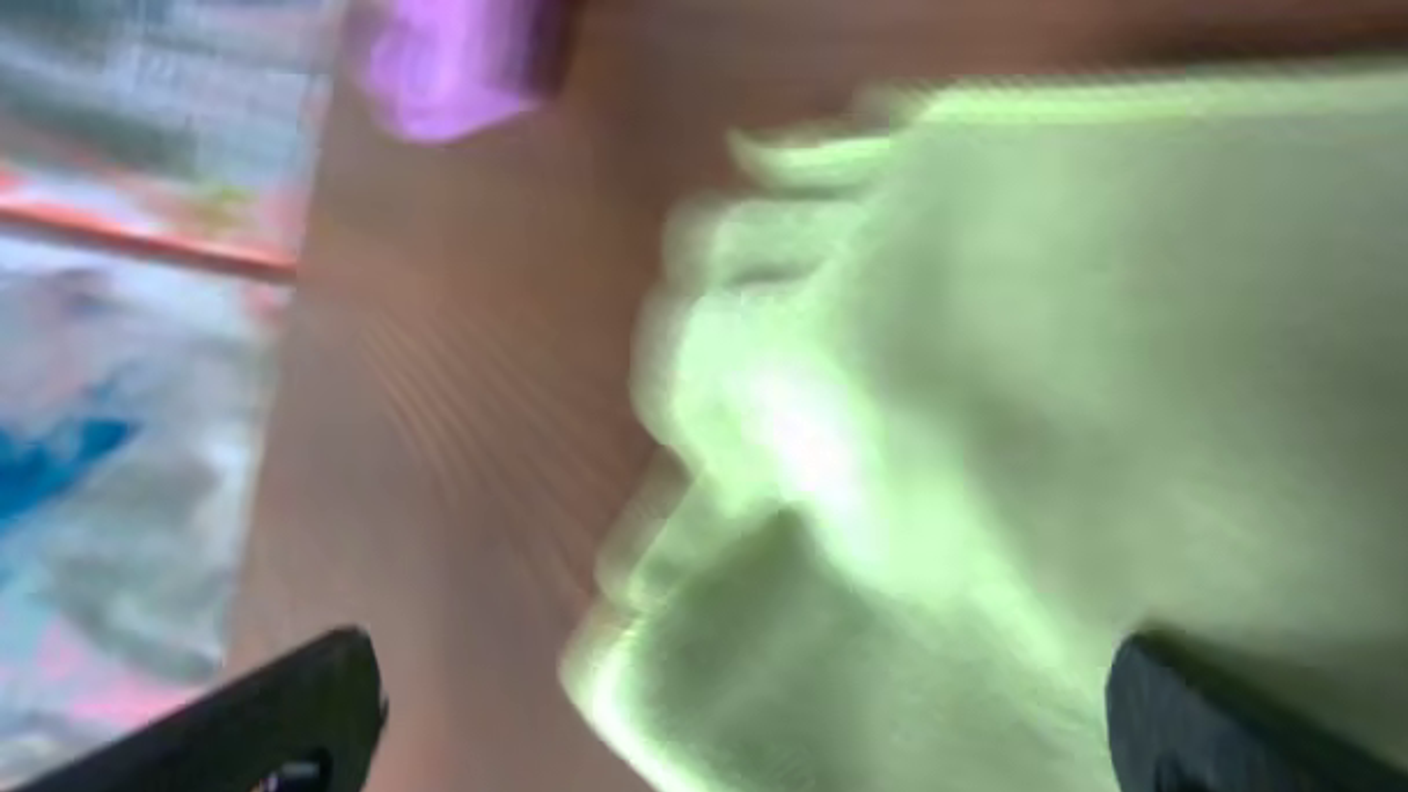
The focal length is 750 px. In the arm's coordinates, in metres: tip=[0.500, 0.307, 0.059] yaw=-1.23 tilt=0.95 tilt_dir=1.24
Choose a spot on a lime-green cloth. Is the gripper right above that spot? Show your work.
Lime-green cloth: pixel (1061, 362)
Going straight down, the gripper lands at: (940, 640)
Error right in the image ≈ 0.023 m
Error up in the image ≈ 0.044 m
Image right, in the arm's axes = (cos(yaw), sin(yaw)) = (cos(-1.23), sin(-1.23)) = (0.334, -0.942)
Image up, in the arm's axes = (-sin(yaw), cos(yaw)) = (0.942, 0.334)
Move = error right * image right + error up * image up = 0.023 * (0.334, -0.942) + 0.044 * (0.942, 0.334) = (0.049, -0.007) m
Goal = tip + move = (0.500, 0.307) + (0.049, -0.007) = (0.549, 0.300) m
Distance to move = sqrt(0.049^2 + (-0.007)^2) = 0.049 m
Lined up (within 0.02 m)? 0.049 >= 0.02, so no
